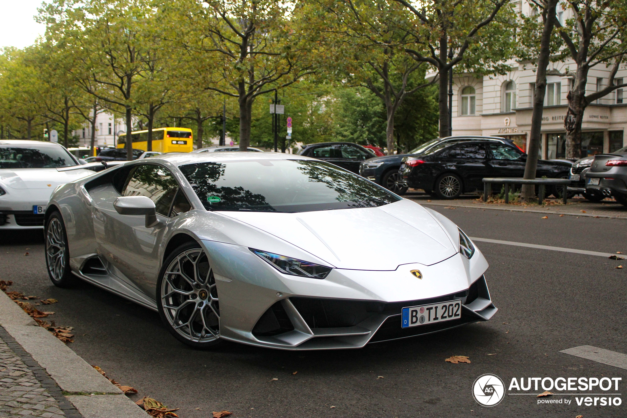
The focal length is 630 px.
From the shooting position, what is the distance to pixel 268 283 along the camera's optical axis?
3.34m

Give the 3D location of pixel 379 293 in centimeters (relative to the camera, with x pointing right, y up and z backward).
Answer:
(35, -45, -332)

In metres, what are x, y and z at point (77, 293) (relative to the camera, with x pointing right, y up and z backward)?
(-2.10, -0.75, -5.58)

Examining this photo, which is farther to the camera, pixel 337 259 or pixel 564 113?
pixel 564 113

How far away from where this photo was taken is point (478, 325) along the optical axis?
4.31 meters

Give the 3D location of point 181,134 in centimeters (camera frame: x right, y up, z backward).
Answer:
(-1130, 638, -5347)

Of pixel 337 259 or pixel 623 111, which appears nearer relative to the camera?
pixel 337 259

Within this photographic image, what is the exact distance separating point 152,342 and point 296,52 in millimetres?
20349

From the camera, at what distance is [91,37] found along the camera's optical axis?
105 ft

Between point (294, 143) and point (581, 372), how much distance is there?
59888 mm

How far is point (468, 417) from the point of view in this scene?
282 cm

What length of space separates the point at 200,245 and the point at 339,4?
16.9 meters

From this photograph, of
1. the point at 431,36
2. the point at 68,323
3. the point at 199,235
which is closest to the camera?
the point at 199,235

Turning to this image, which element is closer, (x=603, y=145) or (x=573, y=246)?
(x=573, y=246)

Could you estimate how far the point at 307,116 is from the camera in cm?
5441

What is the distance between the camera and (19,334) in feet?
12.8

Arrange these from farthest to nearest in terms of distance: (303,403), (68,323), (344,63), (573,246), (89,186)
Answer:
(344,63)
(573,246)
(89,186)
(68,323)
(303,403)

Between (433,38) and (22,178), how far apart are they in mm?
12355

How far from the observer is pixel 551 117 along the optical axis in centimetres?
3794

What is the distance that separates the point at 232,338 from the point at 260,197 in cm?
108

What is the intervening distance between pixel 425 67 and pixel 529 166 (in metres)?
19.4

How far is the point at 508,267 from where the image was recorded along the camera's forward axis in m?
6.53

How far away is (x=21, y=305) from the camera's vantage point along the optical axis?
4.75m
